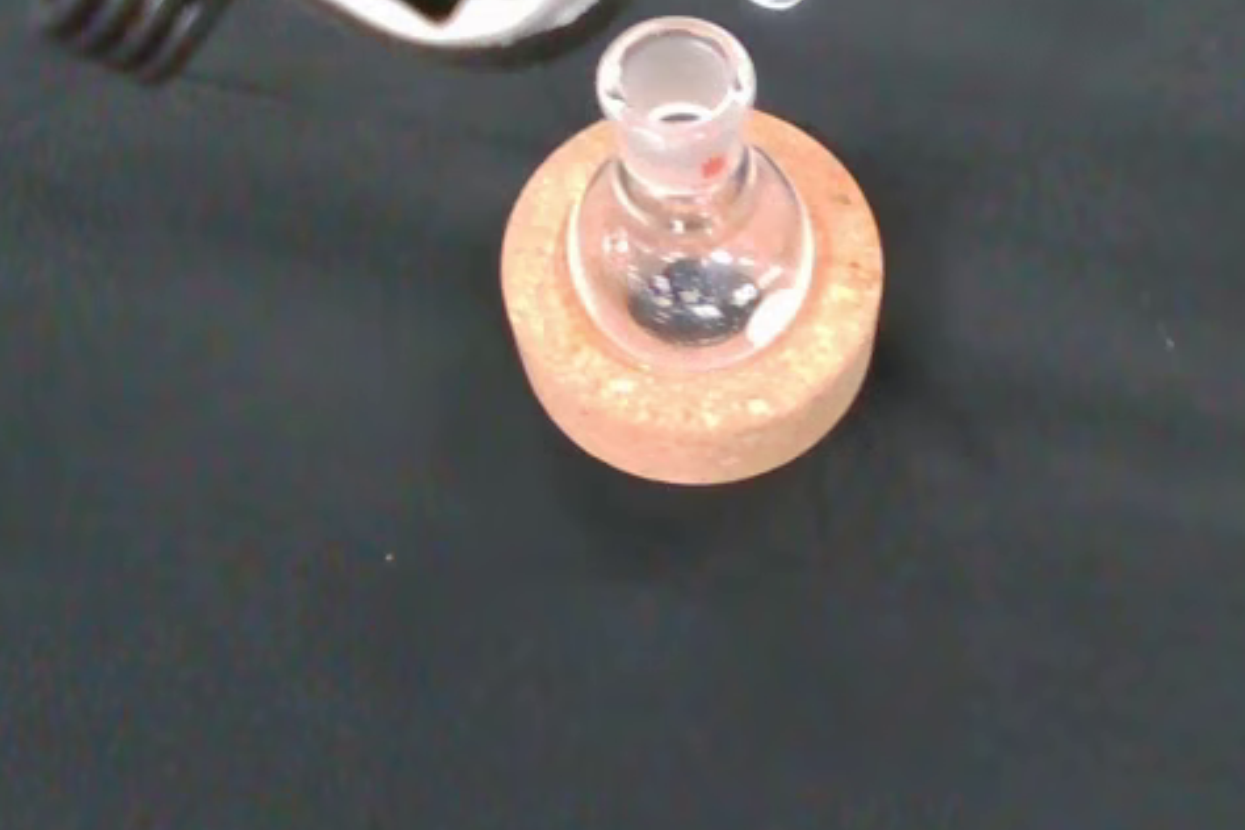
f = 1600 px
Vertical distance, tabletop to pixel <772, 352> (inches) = 1
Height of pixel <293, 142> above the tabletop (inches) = 0
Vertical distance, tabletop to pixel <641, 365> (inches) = 1
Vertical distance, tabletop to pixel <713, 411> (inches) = 1
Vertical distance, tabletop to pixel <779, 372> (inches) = 1
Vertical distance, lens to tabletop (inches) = 13
